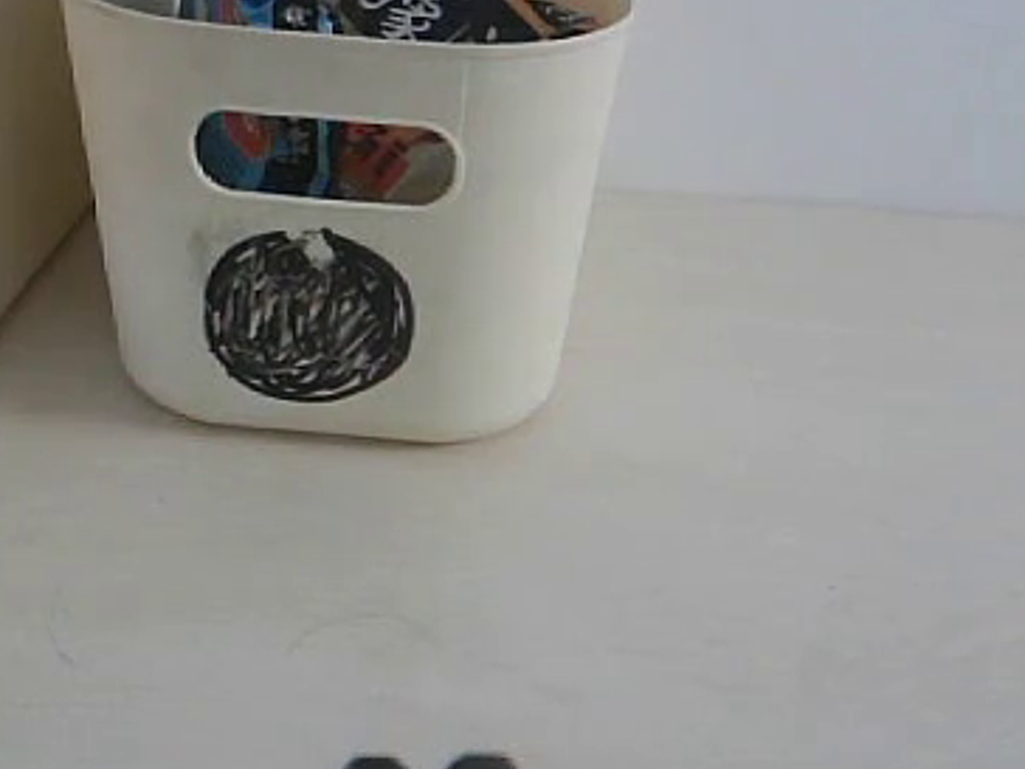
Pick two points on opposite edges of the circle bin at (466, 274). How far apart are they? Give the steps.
True size ≈ 15.5 cm
Edges: (91, 153), (598, 153)
Apparent size = 598 - 91 = 507 px
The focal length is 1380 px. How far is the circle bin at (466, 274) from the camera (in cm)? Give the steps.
Distance = focal length · true size / apparent size = 1380 · 15.5 / 507 = 42.2 cm
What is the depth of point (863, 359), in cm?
54.4
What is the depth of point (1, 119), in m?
0.484
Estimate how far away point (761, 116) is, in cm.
63.5
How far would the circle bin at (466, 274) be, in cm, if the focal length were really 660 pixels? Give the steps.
Distance = focal length · true size / apparent size = 660 · 15.5 / 507 = 20.2 cm
